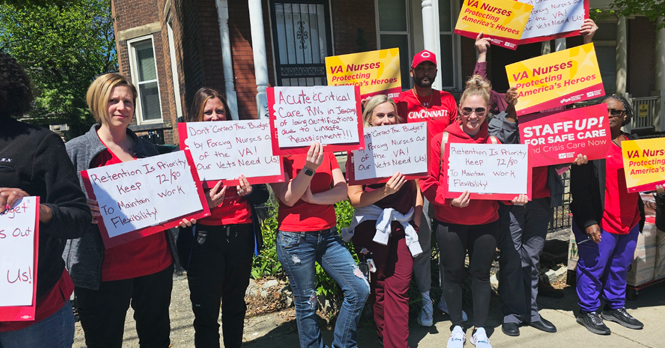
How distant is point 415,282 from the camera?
3.89 meters

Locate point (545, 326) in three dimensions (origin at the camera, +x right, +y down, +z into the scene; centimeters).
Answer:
(183, 131, 365)

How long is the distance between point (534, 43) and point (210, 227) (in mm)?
10882

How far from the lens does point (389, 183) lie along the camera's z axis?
9.46 ft

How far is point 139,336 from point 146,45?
13.3 meters

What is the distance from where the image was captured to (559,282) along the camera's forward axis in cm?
474

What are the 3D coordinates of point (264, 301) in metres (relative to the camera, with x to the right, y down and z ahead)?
(-0.69, 1.29, 4.31)

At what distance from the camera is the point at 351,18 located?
346 inches

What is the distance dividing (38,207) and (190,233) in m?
1.11

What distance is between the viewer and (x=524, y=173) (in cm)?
309

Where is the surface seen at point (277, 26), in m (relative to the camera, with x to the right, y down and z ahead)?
(-1.11, -3.00, 8.55)

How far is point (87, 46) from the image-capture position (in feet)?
77.4

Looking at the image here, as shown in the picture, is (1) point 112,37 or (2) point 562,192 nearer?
(2) point 562,192

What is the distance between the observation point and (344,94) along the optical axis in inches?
108

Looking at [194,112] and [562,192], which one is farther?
[562,192]

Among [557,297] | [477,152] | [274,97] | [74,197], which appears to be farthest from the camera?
[557,297]

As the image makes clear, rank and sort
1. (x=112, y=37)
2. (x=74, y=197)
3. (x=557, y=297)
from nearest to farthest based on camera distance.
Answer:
(x=74, y=197)
(x=557, y=297)
(x=112, y=37)

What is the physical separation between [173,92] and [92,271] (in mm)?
11053

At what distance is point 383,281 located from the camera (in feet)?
10.6

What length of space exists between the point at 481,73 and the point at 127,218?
307cm

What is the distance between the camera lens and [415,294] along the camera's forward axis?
12.8 feet

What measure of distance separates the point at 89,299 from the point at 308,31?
7.46 meters
